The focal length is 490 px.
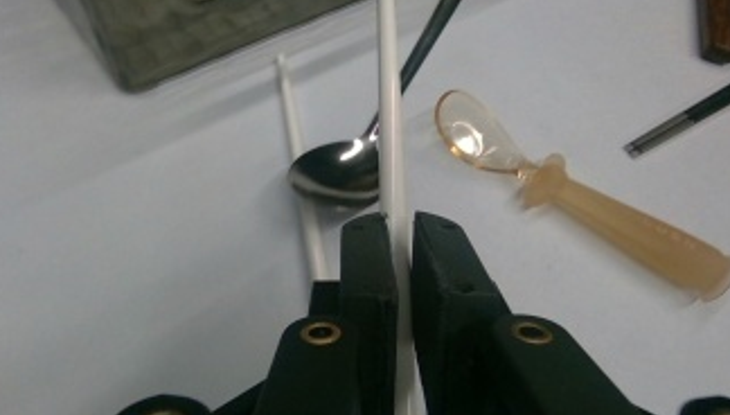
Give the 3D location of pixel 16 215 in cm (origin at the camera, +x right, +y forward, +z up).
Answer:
(-12.7, 17.4, -0.3)

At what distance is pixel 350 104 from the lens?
8.71 inches

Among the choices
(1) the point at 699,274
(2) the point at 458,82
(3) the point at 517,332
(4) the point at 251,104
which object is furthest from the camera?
(2) the point at 458,82

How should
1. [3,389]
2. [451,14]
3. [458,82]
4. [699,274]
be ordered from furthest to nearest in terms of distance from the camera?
[451,14], [458,82], [699,274], [3,389]

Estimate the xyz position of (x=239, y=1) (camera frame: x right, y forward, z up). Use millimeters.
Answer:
(-53, 207, 87)

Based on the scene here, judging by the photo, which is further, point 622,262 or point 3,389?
point 622,262

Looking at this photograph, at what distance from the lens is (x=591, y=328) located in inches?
7.13

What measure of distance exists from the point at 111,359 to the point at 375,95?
15.0 cm

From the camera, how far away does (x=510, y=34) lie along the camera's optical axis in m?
0.260

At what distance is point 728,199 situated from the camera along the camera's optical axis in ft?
0.729

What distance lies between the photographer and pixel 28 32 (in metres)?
0.219

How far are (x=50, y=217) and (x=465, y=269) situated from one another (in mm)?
161

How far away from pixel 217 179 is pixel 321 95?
0.062m

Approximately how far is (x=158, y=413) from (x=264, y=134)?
16.1cm

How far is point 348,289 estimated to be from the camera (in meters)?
0.077

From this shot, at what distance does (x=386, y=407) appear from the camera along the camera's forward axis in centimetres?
7.8

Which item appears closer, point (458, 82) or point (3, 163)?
point (3, 163)

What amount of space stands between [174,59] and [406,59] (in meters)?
0.107

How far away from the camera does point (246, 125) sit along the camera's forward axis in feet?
0.682

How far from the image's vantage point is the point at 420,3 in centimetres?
26.3

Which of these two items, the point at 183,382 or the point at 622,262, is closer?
the point at 183,382

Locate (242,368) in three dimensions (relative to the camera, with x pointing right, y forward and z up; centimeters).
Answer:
(-4.0, 15.7, -5.3)

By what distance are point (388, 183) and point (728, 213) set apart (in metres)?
0.189
